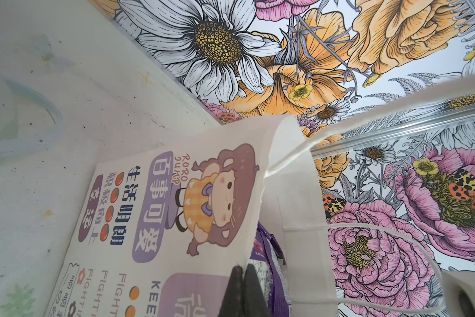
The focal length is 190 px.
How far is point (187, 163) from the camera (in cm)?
16.7
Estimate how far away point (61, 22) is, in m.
0.27
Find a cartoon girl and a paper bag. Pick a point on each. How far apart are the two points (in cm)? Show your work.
Cartoon girl: pixel (213, 203), depth ~ 13.4 cm
Paper bag: pixel (165, 229), depth ~ 15.1 cm
Difference across the image ~ 4.5 cm
Depth difference = 15.1 - 13.4 = 1.7 cm
Straight-line distance = sqrt(difference across the image**2 + depth difference**2) = sqrt(4.5**2 + 1.7**2) = 4.8 cm
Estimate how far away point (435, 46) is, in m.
0.44
